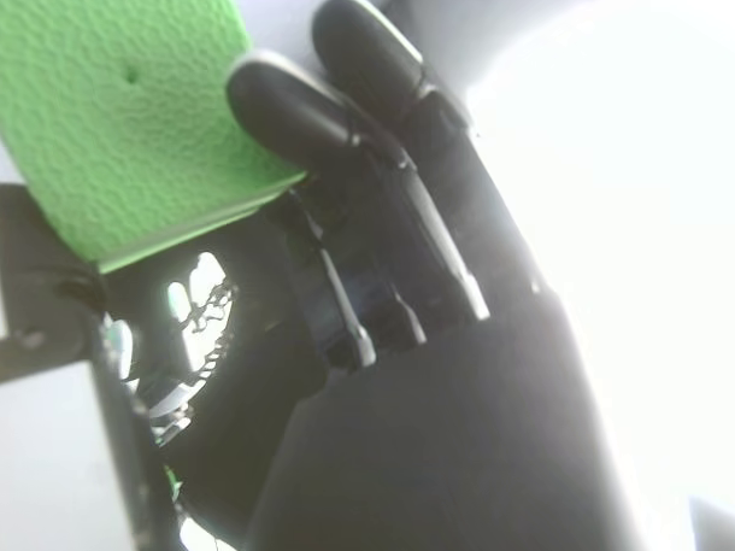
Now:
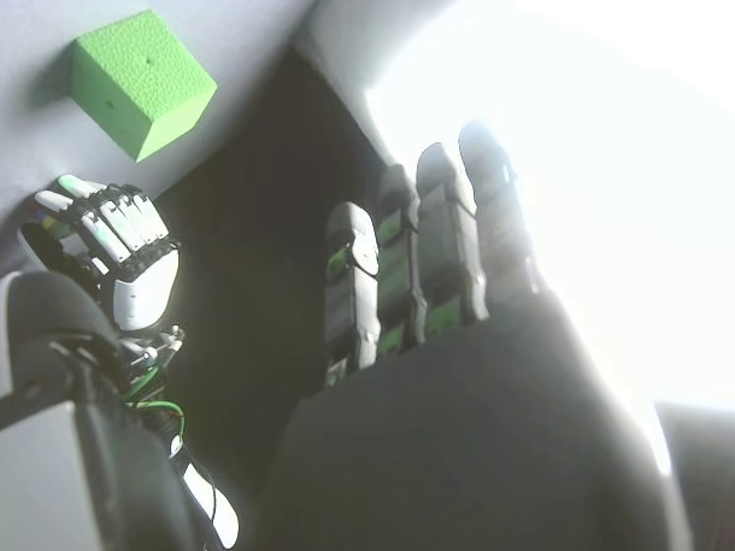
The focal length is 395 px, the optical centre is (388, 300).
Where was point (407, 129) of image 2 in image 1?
[510, 144]
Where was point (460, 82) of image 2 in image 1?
[604, 96]
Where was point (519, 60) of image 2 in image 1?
[708, 79]
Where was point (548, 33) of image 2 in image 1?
out of view
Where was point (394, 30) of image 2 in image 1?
[524, 13]
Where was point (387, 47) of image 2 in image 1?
[508, 36]
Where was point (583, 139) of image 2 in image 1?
out of view
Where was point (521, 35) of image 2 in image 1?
[722, 43]
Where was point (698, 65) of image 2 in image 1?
out of view
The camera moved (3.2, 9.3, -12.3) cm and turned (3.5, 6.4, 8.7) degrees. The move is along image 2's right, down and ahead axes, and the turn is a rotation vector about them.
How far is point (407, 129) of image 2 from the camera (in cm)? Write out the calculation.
Same point in image 1: (510, 144)
Lens distortion: small
Without the rotation = (510, 144) rotated by (-3.5, -6.4, -8.7) degrees = (439, 162)
Disparity in y = 162 - 129 = 33 px
Pixels from centre = 162 - 300 = -138 px
Depth = (focal length × move down - pixels from centre × move ahead) / disparity = (395 × 9.3 - (-138) × (-12.3)) / 33 = (3673.5 - 1697.4) / 33 = 1976.1 / 33 = 59.9 cm
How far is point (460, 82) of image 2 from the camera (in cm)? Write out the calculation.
Same point in image 1: (604, 96)
Lens distortion: small
Without the rotation = (604, 96) rotated by (-3.5, -6.4, -8.7) degrees = (516, 110)
Disparity in x = 516 - 460 = 56 px
Pixels from centre = 516 - 388 = 128 px
Depth = (focal length × move right - pixels from centre × move ahead) / disparity = (395 × 3.2 - 128 × (-12.3)) / 56 = (1264 - (-1574.4)) / 56 = 2838.4 / 56 = 50.7 cm
